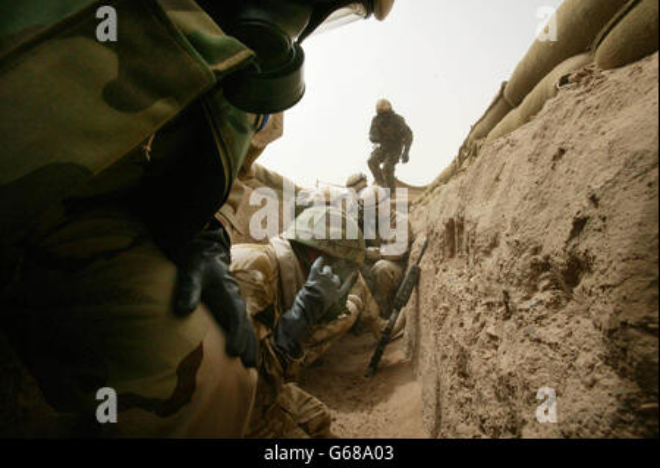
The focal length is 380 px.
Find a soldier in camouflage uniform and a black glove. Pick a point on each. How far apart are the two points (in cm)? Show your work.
Soldier in camouflage uniform: at (292, 322), depth ≈ 123.3 cm
Black glove: at (216, 292), depth ≈ 68.5 cm
Offset across the image ≈ 19.6 cm
Depth offset = 123.3 - 68.5 = 54.8 cm
Distance = √(offset across the image² + depth offset²) = √(19.6² + 54.8²) = 58.2 cm
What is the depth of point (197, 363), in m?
0.586
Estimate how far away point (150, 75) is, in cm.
49.5
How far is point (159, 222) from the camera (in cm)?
64.3
